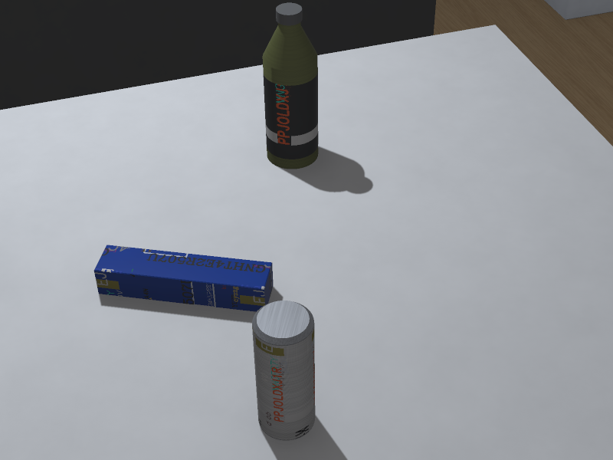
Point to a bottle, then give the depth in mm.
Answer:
(290, 92), 1154 mm

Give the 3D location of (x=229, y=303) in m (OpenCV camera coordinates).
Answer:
(-0.081, 0.077, 1.033)

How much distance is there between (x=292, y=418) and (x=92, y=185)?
46.3 centimetres

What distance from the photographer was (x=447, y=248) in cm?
110.9

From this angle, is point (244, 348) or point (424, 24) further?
point (424, 24)

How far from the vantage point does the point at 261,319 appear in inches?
32.98

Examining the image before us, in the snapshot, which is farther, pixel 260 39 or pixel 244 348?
pixel 260 39

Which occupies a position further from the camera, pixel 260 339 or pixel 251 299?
pixel 251 299

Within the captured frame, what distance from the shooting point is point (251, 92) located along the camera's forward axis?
1.36 meters

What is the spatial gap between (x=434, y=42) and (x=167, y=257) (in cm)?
61.7

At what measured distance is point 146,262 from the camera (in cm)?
104.3

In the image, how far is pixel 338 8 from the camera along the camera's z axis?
5.504 ft

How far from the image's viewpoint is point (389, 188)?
3.913 ft

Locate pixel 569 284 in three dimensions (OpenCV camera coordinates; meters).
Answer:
(0.283, 0.059, 1.060)

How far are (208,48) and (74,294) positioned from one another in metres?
0.70

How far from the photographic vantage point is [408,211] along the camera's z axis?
1160 millimetres

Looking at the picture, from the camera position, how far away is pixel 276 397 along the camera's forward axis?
864mm

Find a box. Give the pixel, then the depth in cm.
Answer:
[184,277], 102.4 cm

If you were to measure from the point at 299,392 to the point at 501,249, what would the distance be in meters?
0.35
